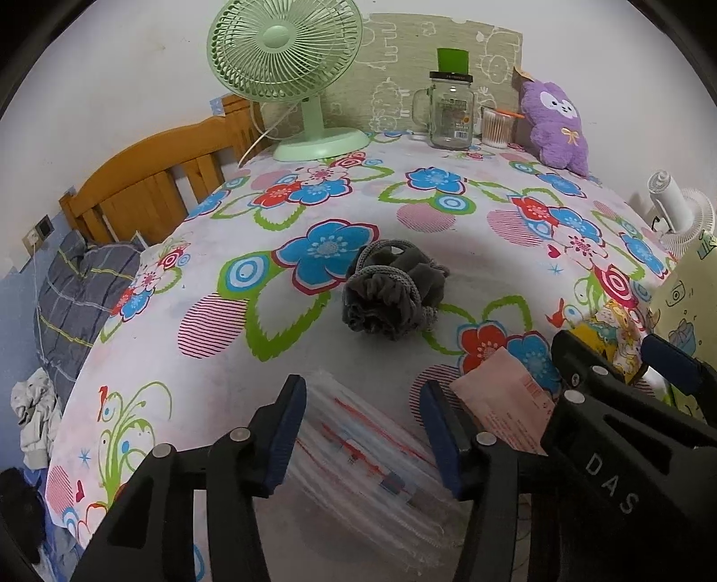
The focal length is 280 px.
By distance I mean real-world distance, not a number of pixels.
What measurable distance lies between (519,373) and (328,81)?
0.41 m

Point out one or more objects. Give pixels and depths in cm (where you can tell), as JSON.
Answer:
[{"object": "soft grey scrunched cloth", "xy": [383, 296], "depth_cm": 12.7}, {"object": "purple plush toy", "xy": [558, 123], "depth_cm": 31.2}, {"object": "glass jar", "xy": [451, 112]}, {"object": "blurry see-through plastic packet", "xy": [359, 452]}, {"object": "flowery bedsheet", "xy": [202, 403], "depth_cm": 13.1}]

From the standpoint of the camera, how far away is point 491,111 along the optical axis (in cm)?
36.9

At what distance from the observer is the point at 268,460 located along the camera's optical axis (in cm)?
6.4

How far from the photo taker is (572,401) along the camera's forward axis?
58mm

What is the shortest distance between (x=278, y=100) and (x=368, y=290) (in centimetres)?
35.5

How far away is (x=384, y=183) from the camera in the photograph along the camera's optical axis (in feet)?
0.96

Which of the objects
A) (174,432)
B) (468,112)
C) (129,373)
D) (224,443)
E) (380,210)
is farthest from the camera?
(468,112)

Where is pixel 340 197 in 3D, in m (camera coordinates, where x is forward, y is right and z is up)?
(0.273, -0.022, 0.122)

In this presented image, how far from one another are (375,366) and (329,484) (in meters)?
0.06

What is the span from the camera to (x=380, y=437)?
0.12 metres

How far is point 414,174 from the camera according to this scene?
30.6cm

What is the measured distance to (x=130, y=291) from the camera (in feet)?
0.68

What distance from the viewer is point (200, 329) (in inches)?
6.58

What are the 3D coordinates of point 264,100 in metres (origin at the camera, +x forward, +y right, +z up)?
(0.290, -0.140, 0.304)

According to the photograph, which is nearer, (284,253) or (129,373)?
(129,373)

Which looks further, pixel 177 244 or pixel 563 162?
pixel 563 162

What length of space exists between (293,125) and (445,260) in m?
0.51
